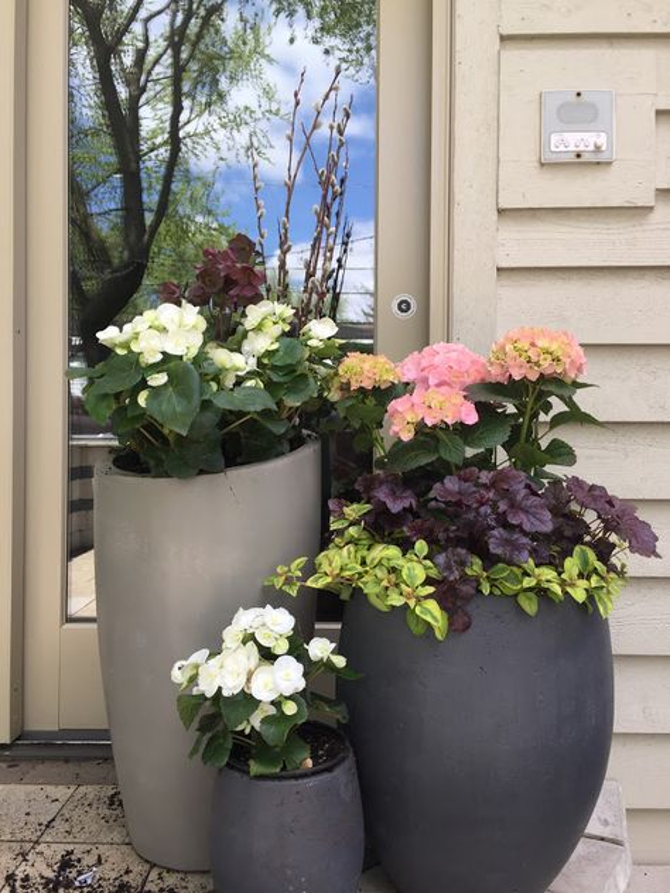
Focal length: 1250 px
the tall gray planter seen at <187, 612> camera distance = 2.112m
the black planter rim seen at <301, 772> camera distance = 1.922m
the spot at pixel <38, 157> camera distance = 2.745m
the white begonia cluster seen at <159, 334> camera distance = 2.045m
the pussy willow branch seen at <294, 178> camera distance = 2.799m
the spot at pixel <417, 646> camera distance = 1.990m
